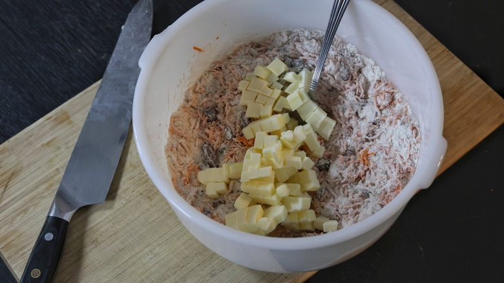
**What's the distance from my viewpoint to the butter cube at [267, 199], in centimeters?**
71.4

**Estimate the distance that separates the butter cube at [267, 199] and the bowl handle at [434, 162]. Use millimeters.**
135

